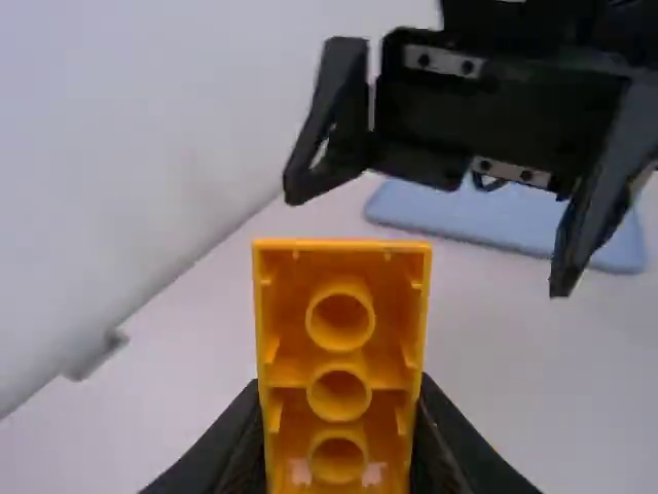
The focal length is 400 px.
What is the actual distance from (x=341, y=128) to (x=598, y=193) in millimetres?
105

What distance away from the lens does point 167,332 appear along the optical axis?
45.3cm

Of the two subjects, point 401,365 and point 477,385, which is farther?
point 477,385

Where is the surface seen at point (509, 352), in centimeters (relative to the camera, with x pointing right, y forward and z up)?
(17.4, 40.4, -10.3)

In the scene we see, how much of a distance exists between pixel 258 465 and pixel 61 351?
18.05 inches

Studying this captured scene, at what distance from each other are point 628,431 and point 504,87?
32.4cm

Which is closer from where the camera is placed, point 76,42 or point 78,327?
point 76,42

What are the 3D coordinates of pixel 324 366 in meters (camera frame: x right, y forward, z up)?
(-0.003, 0.080, -0.023)

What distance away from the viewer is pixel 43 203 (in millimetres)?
385

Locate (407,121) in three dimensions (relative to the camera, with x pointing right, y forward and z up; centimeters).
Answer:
(3.4, 19.7, 6.3)

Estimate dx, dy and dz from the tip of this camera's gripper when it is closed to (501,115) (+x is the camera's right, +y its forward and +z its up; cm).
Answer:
(7.1, 7.9, 9.3)

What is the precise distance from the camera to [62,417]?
1.221 ft

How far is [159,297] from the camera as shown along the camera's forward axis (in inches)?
19.84

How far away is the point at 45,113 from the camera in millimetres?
369

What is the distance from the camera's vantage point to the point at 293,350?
0.086m

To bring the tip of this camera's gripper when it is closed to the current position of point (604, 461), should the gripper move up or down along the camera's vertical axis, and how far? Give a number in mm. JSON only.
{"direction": "down", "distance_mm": 131}

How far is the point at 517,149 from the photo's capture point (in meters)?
0.180

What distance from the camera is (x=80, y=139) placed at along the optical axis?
1.317 ft

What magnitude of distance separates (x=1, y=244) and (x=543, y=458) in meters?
0.502

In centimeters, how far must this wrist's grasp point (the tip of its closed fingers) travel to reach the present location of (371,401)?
1.2

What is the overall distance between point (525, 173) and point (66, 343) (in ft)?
1.571

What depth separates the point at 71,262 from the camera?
0.423 meters

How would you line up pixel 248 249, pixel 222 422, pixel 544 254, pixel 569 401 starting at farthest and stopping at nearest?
pixel 248 249, pixel 544 254, pixel 569 401, pixel 222 422

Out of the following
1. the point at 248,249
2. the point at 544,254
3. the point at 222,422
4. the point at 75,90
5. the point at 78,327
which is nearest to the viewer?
the point at 222,422

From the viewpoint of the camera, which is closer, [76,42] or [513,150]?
[513,150]

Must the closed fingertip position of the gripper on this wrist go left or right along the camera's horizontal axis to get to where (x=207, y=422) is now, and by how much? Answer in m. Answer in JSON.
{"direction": "left", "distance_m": 0.118}

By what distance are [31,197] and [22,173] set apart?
2.3cm
